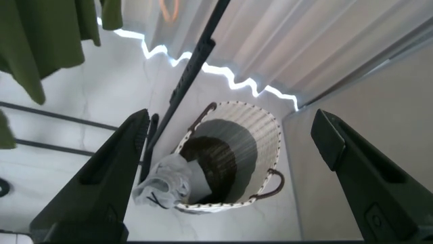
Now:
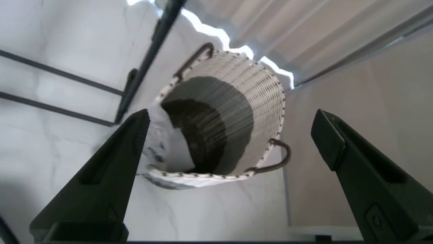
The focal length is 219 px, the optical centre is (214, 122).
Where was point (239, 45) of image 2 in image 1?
[243, 80]
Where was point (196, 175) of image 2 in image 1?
[210, 205]
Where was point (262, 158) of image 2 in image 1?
[262, 186]
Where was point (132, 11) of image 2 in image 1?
[150, 64]
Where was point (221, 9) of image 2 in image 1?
[224, 51]
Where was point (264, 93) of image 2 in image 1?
[264, 127]
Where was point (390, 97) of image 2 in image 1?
[379, 118]
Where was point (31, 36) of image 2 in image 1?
[77, 99]
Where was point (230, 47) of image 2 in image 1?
[235, 82]
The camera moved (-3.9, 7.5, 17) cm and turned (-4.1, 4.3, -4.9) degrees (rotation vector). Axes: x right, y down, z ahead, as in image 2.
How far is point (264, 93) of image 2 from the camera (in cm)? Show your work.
Match in image 1: (264, 127)
Lens distortion: small
With the camera's turn undone = (264, 127) rotated by (4.1, -4.3, 4.9) degrees = (247, 115)
Parallax in y = 115 - 93 = 22 px
Pixels from centre = 115 - 122 = -7 px
Depth = (focal length * move down - pixels from centre * move ahead) / parallax = (219 * 7.5 - (-7) * 17) / 22 = (1642.5 - (-119)) / 22 = 1761.5 / 22 = 80.1 cm
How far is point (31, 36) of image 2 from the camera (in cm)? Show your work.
Match in image 1: (77, 99)
Lens distortion: small
With the camera's turn undone = (77, 99) rotated by (4.1, -4.3, 4.9) degrees = (54, 68)
Parallax in y = 68 - 36 = 32 px
Pixels from centre = 68 - 122 = -54 px
Depth = (focal length * move down - pixels from centre * move ahead) / parallax = (219 * 7.5 - (-54) * 17) / 32 = (1642.5 - (-918)) / 32 = 2560.5 / 32 = 80.0 cm
